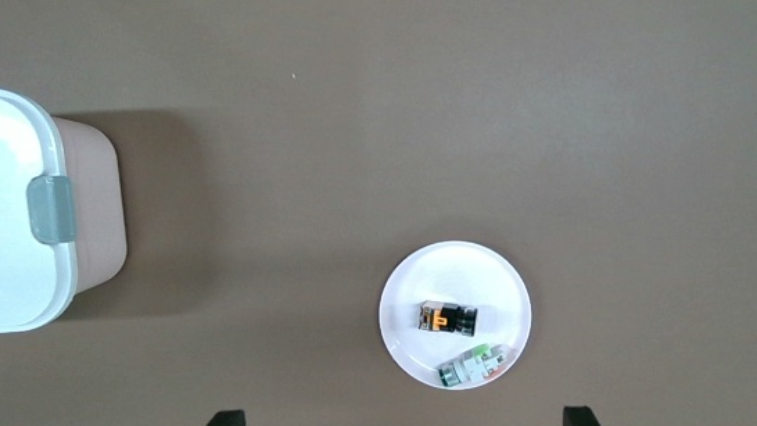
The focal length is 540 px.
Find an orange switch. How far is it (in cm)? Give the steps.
Pixel: (449, 318)
Endpoints: (419, 314), (476, 322)
Span in the image = sqrt((476 - 419)^2 + (322 - 314)^2) = 58 px
Real span ≈ 6.9 cm
Distance = focal length * real span / span in the image = 540 * 6.9 / 58 = 64.2 cm
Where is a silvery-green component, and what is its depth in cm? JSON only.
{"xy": [474, 367], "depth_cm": 64.2}
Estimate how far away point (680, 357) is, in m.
0.663
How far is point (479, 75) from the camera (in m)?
0.638
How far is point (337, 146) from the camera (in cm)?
65.2
